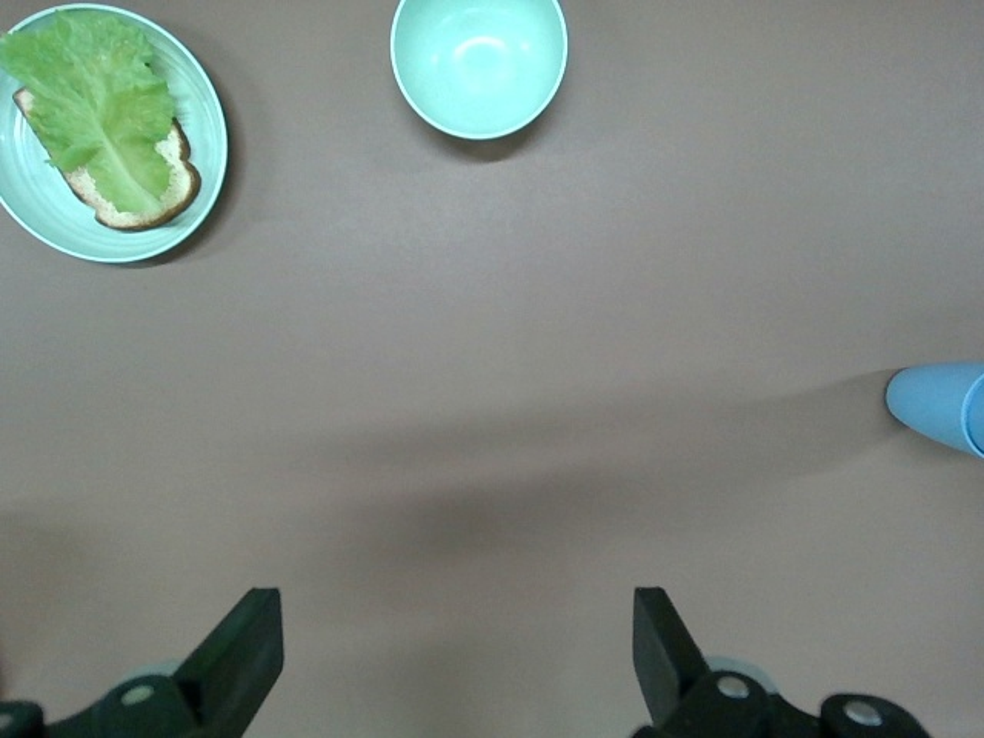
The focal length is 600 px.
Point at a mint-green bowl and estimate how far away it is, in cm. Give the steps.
Pixel: (480, 65)
Edge pixels: (394, 69), (563, 69)
Size in pixels = 563 - 394 = 169 px
True size: about 12.9 cm
Distance from the camera = focal length * true size / size in pixels = 600 * 12.9 / 169 = 45.8 cm
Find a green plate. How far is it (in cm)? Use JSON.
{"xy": [36, 196], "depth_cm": 48.7}
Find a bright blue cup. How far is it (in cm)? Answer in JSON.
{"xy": [938, 398], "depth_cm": 47.5}
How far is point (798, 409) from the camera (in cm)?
54.5
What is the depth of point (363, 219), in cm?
50.7
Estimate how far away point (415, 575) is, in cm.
56.1
